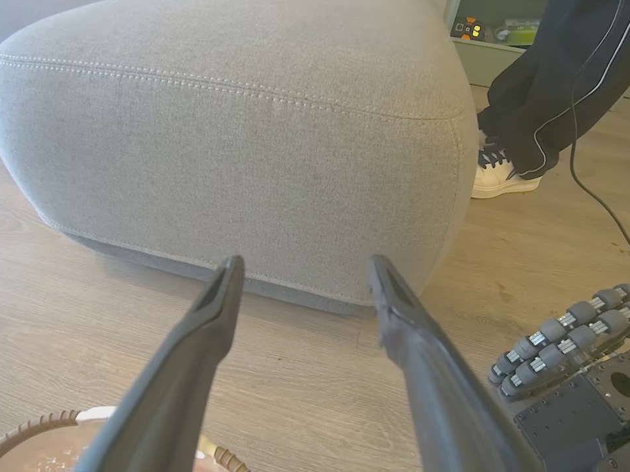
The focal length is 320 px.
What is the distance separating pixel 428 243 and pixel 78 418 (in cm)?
34.3

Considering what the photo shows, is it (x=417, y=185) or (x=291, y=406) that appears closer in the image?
(x=417, y=185)

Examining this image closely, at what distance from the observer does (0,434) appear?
36.9 cm

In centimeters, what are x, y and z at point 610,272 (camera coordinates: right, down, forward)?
(62.5, 7.8, 66.2)

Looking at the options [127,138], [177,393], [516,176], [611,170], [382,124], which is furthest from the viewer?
[611,170]

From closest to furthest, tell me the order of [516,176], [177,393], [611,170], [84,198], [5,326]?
[177,393] < [84,198] < [5,326] < [516,176] < [611,170]

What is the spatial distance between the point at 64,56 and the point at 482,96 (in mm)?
1512

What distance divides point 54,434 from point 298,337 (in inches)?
11.89

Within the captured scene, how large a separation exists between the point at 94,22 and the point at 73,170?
6.46 inches

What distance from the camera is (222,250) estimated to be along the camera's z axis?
0.393 meters

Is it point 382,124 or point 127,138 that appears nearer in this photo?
point 382,124

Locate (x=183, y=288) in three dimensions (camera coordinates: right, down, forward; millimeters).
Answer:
(-218, 88, 539)

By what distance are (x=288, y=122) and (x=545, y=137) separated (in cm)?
68.8

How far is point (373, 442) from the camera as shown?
0.397 meters

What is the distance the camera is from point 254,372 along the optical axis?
0.449 metres

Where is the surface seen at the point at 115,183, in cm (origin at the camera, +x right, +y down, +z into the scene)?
(-22.3, -5.9, 35.7)

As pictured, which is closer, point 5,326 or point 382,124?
point 382,124

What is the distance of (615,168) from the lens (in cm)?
100.1

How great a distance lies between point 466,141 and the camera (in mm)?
298

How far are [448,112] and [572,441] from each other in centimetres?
35.5

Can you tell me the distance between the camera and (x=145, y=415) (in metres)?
0.058

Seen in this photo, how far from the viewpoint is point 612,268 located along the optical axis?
671 mm

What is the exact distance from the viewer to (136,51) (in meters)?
0.299
